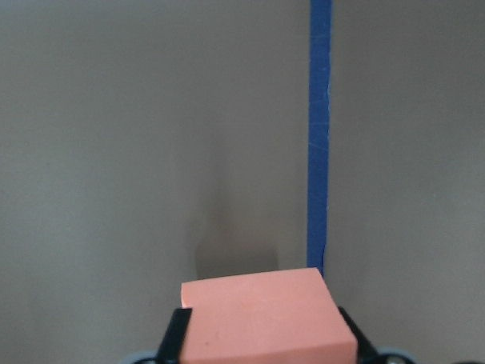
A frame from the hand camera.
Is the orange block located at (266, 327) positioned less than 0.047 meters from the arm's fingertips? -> Yes.
